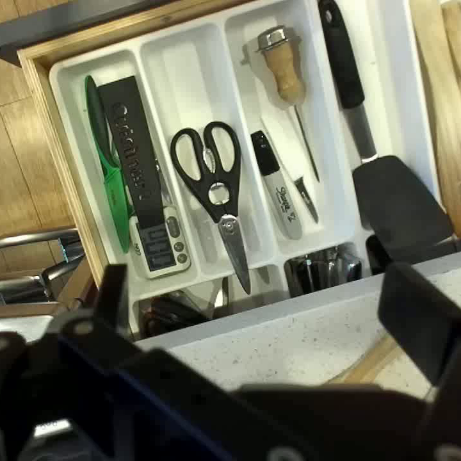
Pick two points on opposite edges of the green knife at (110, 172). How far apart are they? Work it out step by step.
Actual size ≈ 20.5 cm
Edges: (89, 76), (128, 248)
Size in pixels = √((128 − 89)² + (248 − 76)²) = 176 px
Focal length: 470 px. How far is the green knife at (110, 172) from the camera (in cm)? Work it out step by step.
Depth = focal length × actual size ÷ size in pixels = 470 × 20.5 ÷ 176 = 54.7 cm
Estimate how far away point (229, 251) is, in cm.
54.2
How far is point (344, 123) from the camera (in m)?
0.56
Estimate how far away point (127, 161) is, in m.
0.55
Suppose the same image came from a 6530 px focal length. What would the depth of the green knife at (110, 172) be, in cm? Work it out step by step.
Depth = focal length × actual size ÷ size in pixels = 6530 × 20.5 ÷ 176 = 760.6 cm
